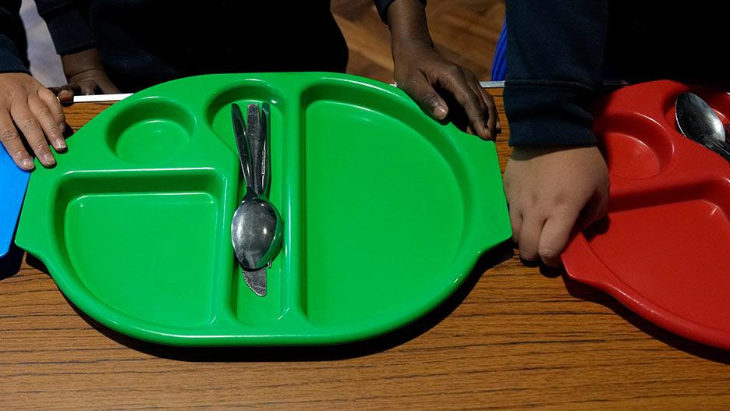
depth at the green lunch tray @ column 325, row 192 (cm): 54.9
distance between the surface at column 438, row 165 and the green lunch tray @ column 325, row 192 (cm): 9.4
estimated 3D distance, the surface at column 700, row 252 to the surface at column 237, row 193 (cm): 33.4
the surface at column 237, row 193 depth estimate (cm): 53.3
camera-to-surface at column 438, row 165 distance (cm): 56.5
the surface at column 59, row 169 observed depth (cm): 54.1
